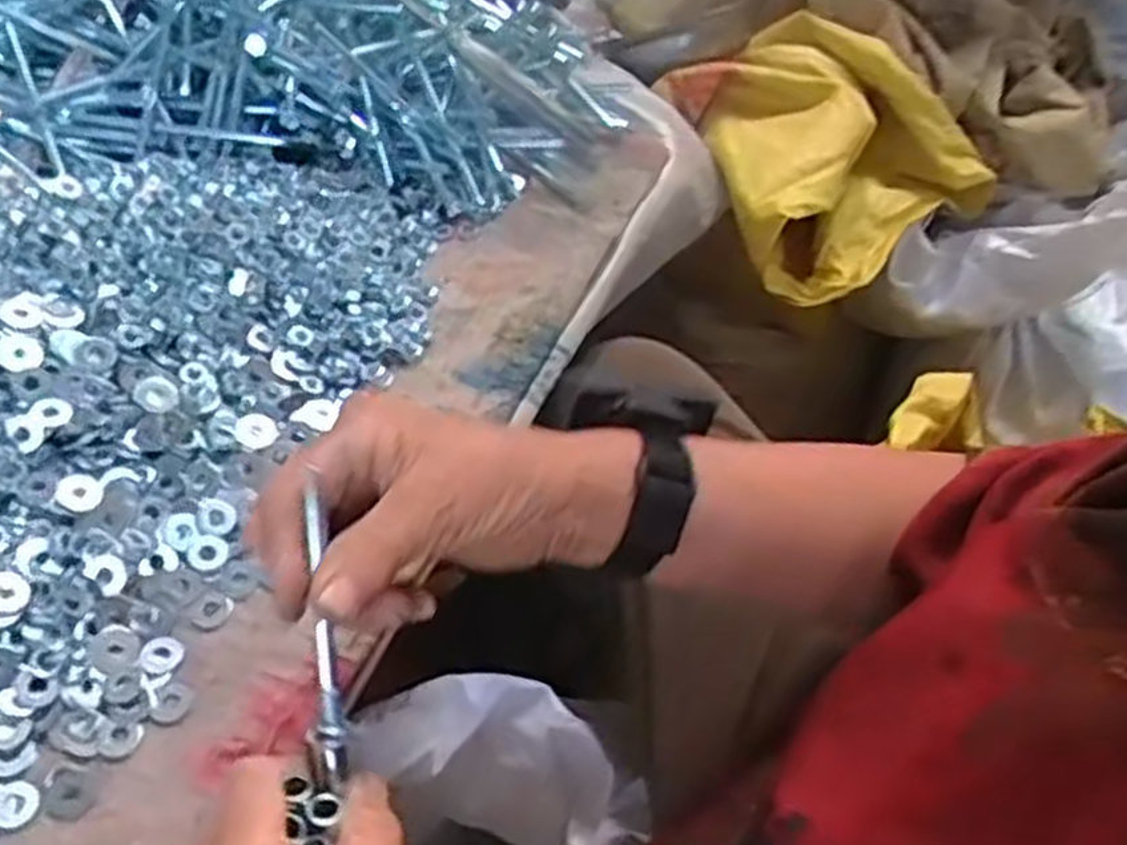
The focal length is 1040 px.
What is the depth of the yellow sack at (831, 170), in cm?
80.9
